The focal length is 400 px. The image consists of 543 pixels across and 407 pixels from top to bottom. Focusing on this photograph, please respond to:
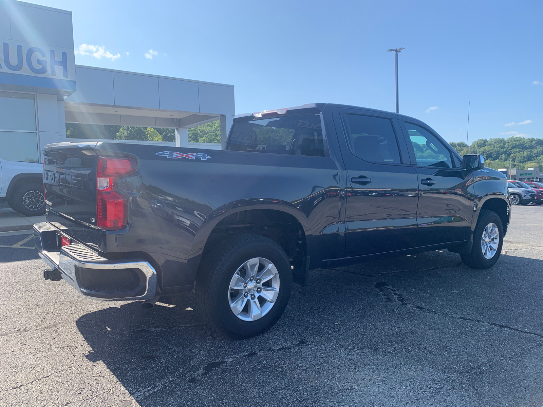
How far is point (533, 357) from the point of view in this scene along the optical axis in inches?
115

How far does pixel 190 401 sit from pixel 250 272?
3.57ft

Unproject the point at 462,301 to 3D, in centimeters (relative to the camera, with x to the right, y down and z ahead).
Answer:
(200, 102, 418)

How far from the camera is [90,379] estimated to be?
259cm

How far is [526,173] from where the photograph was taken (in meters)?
73.6

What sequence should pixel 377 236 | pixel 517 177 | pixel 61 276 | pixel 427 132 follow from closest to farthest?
1. pixel 61 276
2. pixel 377 236
3. pixel 427 132
4. pixel 517 177

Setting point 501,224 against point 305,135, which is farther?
point 501,224

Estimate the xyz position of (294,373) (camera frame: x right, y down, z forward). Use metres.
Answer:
(0.15, 1.14, 2.69)

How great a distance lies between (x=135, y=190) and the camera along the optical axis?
2619 millimetres

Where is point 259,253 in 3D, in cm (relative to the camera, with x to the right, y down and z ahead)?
(-10, 39, 316)

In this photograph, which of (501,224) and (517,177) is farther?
(517,177)

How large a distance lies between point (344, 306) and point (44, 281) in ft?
11.4

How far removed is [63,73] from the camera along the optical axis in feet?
42.0

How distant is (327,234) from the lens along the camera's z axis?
143 inches

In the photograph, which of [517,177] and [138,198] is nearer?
[138,198]

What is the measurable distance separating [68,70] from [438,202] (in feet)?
41.4

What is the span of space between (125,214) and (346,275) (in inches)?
131

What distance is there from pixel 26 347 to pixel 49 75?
39.3 ft

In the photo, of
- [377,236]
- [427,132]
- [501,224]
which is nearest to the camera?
[377,236]

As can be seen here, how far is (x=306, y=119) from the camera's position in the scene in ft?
13.3

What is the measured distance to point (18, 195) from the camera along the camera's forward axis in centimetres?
988

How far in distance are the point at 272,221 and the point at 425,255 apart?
3.91m

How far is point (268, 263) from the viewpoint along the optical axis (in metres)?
3.27
